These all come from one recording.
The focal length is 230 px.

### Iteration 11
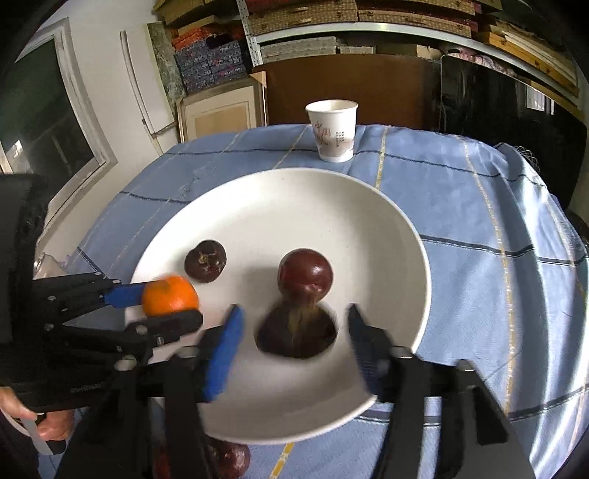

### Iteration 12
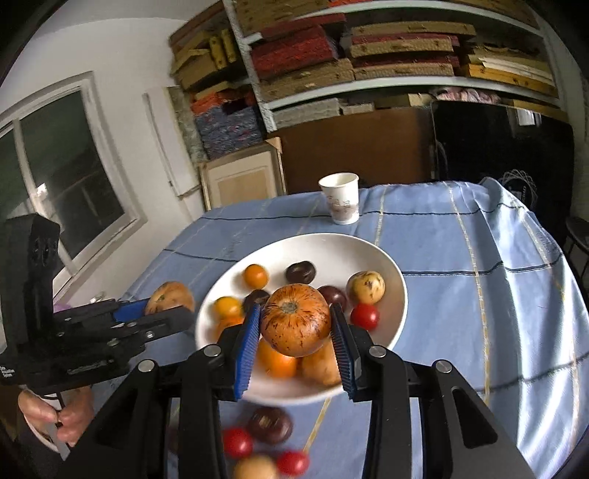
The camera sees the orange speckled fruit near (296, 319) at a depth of 10.8 cm.
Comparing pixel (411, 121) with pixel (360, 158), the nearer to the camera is pixel (411, 121).
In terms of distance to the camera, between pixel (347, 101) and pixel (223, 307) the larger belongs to pixel (347, 101).
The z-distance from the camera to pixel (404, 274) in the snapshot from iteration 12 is 28.3 cm.
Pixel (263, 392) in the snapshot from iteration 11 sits 12.8 cm from the camera.
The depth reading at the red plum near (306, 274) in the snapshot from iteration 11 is 14.8 cm.
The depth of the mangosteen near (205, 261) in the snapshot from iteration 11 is 18.5 cm.
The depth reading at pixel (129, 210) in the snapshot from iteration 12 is 114.7 cm.
